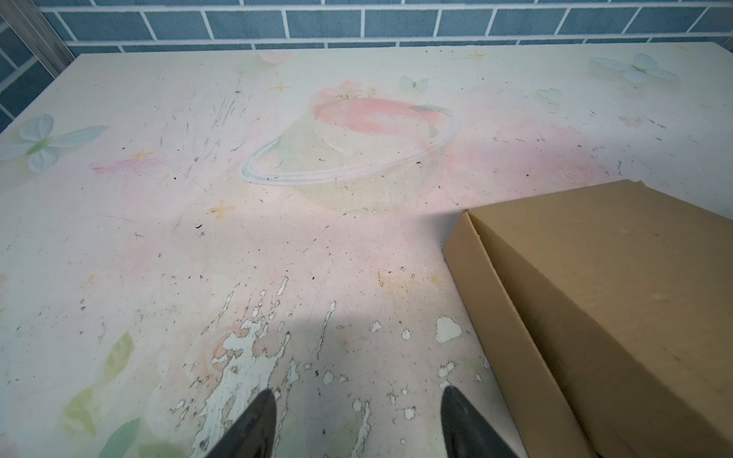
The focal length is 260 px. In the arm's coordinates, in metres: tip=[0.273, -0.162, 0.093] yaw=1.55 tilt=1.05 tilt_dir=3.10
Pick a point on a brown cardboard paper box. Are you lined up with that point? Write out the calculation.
Brown cardboard paper box: pixel (594, 274)
Going straight down, the gripper lands at: (347, 414)
Gap right in the picture ≈ 0.129 m
Gap up in the picture ≈ 0.055 m
Picture right, in the arm's axes = (cos(yaw), sin(yaw)) = (cos(1.55), sin(1.55)) = (0.021, 1.000)
Picture up, in the arm's axes = (-sin(yaw), cos(yaw)) = (-1.000, 0.021)
Move = gap right × picture right + gap up × picture up = 0.129 × (0.021, 1.000) + 0.055 × (-1.000, 0.021) = (-0.052, 0.130) m
Goal = tip + move = (0.273, -0.162) + (-0.052, 0.130) = (0.221, -0.032) m
Length of the move = √((-0.052)² + 0.130²) = 0.140 m
Lined up (within 0.02 m)? 0.140 ≥ 0.02, so no
